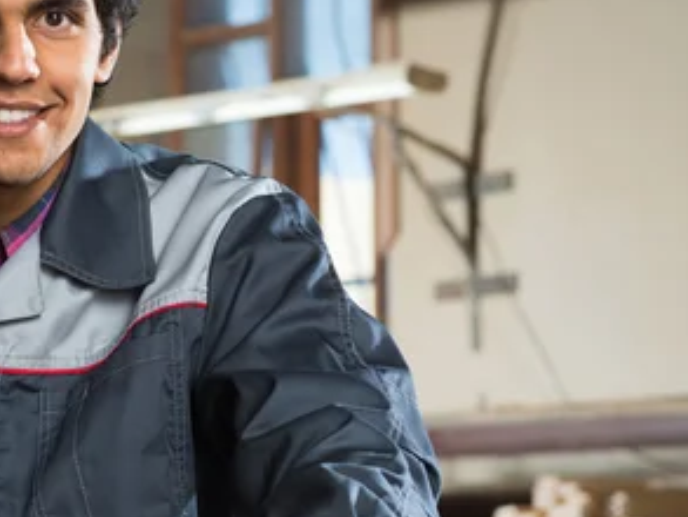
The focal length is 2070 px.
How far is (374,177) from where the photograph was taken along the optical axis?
15.3 ft

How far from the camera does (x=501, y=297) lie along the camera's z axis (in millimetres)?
4489

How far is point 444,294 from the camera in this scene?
4559 mm

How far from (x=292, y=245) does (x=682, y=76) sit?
2.67 m

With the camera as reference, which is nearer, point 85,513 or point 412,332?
point 85,513

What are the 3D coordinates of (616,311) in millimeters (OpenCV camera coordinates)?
(563, 109, 4352)

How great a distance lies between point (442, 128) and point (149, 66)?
89 centimetres

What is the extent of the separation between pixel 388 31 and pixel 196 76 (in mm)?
586

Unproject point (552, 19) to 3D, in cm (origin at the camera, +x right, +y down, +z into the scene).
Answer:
(44, -51, 445)

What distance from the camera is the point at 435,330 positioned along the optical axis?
15.0 feet

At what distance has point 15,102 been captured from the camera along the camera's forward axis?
5.60ft

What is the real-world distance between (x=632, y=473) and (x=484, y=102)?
2.81 ft

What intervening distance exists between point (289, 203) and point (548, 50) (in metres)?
2.71

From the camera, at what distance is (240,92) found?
4.51 m

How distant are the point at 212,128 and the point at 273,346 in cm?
332

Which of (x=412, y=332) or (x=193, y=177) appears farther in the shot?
(x=412, y=332)

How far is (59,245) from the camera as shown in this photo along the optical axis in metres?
1.73

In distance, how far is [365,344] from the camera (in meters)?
1.68

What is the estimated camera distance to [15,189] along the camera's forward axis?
178cm

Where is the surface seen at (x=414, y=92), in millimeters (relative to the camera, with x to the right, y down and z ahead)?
(154, -362, 4547)
